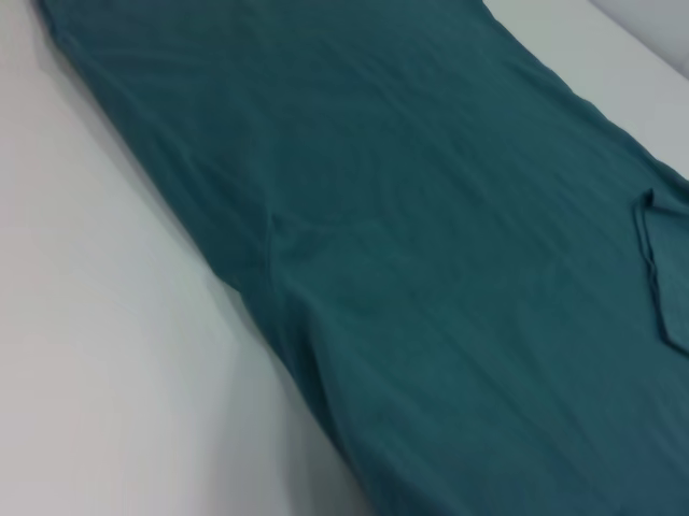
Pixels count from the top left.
What's the depth to the blue shirt near x=431, y=258 (inches)? Round it. Tell me briefly.
=> Approximately 15 in.
What's the depth to the white table near x=98, y=355 (inches)? Round it. Tell me briefly.
=> Approximately 10 in.
What's the depth to the spot at pixel x=156, y=328 (inches)? Round it. Tell me briefly.
=> Approximately 11 in.
What's the depth to the spot at pixel x=61, y=47 (inches)? Round it. Tell me briefly.
=> Approximately 16 in.
What's the depth to the spot at pixel x=114, y=180 (inches)? Round it. Tell me briefly.
=> Approximately 13 in.
What's the depth to the spot at pixel x=440, y=37 (inches)? Round it. Tell me briefly.
=> Approximately 26 in.
What depth would a depth sensor at the camera report for the spot at pixel x=245, y=472 (inches)? Round it. Tell me briefly.
=> Looks like 10 in.
